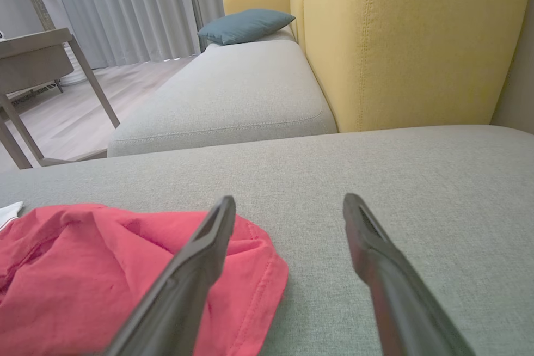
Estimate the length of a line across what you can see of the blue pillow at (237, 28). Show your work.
Real size ≈ 53.5 cm
Edge pixels: (205, 38), (289, 14)
Size in the image = √((289 - 205)² + (38 - 14)²) = 87 px
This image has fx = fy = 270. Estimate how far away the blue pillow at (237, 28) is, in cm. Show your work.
Depth = focal length · real size / size in the image = 270 · 53.5 / 87 = 166.0 cm
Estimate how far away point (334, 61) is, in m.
0.633
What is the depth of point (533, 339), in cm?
16.7
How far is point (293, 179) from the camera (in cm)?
32.7
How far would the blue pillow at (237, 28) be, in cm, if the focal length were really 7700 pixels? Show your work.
Depth = focal length · real size / size in the image = 7700 · 53.5 / 87 = 4735.1 cm
